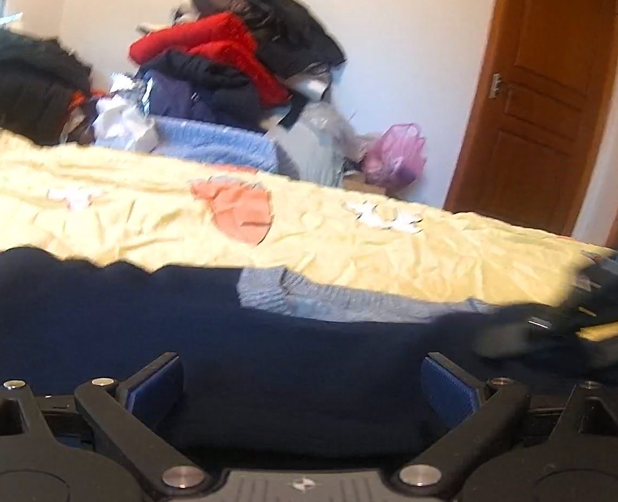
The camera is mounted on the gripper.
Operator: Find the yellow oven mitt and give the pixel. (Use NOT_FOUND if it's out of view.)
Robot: NOT_FOUND
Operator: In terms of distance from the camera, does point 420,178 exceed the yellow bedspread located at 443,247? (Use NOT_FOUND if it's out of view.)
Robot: Yes.
